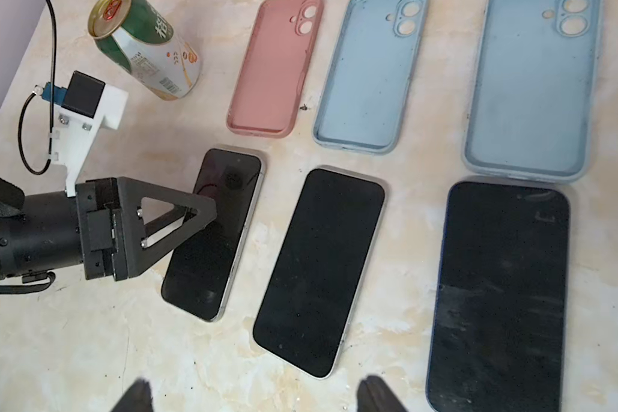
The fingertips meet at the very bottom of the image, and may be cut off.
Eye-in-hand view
### How far left/right must the TCP travel to sit in line with the pink phone case at (268, 90) (cm)? A rough figure will do.
right 1

### how much further does the gripper need to advance to be level with the black phone at (204, 260)
Give it in cm. A rough figure will do. Leave out the unit.
24

### How far in front of the tool tip does the pink phone case at (268, 90) sit along the gripper's pointing direction, ignoring sideways offset (cm)? A rough figure will do. Leave out the unit.
34

### Should the end effector go left or right so it's aligned with the black phone at (204, 260)?
left

